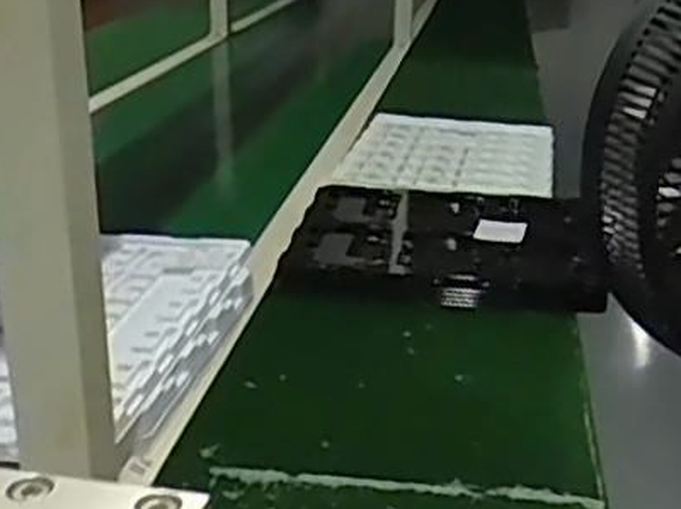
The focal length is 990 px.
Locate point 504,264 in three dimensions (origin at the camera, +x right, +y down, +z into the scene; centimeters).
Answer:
(16.4, 1.0, 98.5)

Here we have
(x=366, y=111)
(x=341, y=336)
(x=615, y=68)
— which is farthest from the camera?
(x=366, y=111)

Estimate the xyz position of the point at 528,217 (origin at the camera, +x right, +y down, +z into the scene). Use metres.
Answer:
(0.208, -0.041, 1.088)

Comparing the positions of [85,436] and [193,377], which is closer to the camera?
[85,436]

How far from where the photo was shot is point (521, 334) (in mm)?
870

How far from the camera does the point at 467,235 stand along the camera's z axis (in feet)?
3.429

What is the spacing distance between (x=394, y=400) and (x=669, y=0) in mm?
348

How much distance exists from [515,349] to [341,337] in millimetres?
148

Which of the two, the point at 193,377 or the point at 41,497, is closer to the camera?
the point at 41,497

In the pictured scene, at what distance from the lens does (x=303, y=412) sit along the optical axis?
2.458ft

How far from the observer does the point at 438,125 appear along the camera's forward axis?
1510mm

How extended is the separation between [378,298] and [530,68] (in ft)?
4.106

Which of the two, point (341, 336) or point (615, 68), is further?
point (341, 336)

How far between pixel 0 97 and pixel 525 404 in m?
0.452

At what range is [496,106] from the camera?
2.294 m

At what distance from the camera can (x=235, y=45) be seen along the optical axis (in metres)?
2.547

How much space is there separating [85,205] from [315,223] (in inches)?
21.90

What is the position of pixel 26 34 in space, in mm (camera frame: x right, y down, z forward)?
(-143, -100, 470)

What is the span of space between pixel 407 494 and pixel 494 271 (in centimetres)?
38.2

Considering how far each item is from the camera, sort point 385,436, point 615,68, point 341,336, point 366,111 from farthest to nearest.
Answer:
point 366,111 > point 341,336 > point 385,436 > point 615,68

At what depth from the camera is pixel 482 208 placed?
43.81 inches

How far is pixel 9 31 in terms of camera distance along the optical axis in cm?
47.0

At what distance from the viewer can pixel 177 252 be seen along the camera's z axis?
0.923 m
